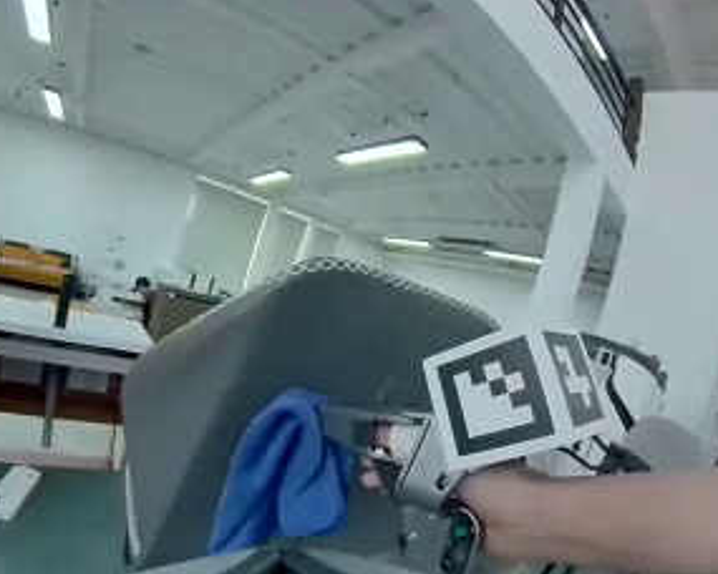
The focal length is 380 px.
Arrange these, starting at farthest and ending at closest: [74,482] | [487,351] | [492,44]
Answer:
[492,44], [74,482], [487,351]

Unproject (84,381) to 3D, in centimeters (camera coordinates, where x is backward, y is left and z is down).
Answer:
(-125.2, 110.1, 34.7)

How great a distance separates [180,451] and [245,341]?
0.128 meters

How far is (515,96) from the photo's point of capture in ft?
9.060

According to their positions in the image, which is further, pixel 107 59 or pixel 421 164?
pixel 421 164

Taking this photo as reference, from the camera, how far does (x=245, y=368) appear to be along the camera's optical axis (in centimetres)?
28.3

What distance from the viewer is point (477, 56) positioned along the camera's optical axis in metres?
2.457

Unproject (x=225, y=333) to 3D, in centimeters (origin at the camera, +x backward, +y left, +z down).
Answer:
(-28.2, 10.2, 3.4)

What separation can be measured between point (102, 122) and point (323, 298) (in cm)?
575.1

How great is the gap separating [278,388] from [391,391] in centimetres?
12.3

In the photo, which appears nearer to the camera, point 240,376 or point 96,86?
point 240,376

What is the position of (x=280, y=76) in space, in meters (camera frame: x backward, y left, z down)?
(-3.287, 0.619, -1.901)

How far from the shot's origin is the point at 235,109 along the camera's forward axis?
13.425 ft

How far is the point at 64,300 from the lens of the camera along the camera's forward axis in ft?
2.988

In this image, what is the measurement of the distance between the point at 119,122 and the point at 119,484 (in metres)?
5.113

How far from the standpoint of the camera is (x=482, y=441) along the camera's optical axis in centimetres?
19.4

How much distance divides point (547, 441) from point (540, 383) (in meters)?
0.029

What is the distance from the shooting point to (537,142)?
3.246 m

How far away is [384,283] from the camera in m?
0.326

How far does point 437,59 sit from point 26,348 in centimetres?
291.1

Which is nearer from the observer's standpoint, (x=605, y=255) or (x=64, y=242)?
(x=64, y=242)

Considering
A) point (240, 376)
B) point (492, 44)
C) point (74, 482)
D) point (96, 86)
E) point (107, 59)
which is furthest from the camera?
point (96, 86)

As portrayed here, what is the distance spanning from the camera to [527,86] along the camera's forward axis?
2.220m
